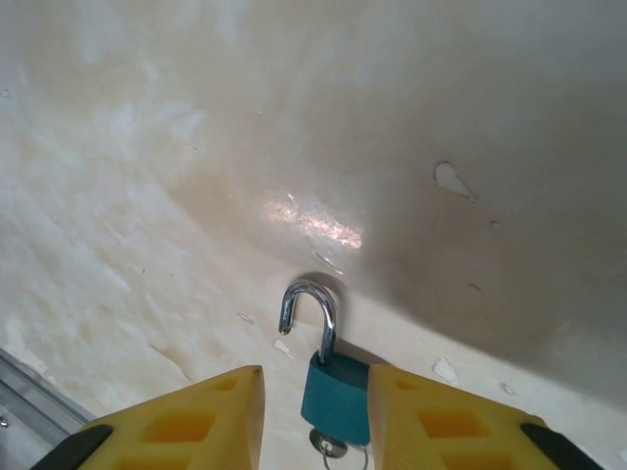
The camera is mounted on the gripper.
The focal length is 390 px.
Which way, up or down in the wrist camera picture, should the jaws move so they point straight at the silver key at (x=327, y=446)?
down

In the approach direction, what's the distance between the fingertips and the silver key at (x=327, y=446) (m)?
~0.023 metres

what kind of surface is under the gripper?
glossy beige marbled surface with chips

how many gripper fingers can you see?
There are two gripper fingers.

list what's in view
open teal padlock with key, yellow gripper fingers, metal rail at the left edge

Tell me the sideways offset of the silver key at (x=327, y=446) relative to the end effector. (in m)
right 0.005 metres

I want to know the distance between the gripper fingertips and the padlock at (x=338, y=397). (in m)
~0.027 metres

